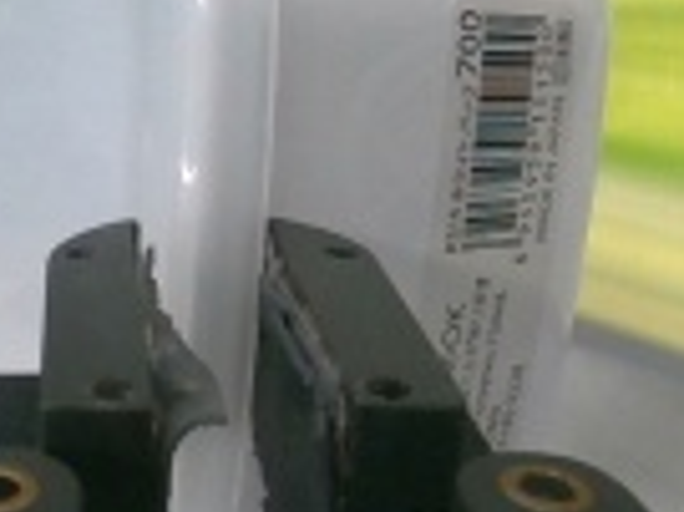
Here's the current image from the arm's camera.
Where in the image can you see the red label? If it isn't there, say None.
None
Give the pixel coordinates of the barcode label. If it isn't there, say None.
(504, 124)
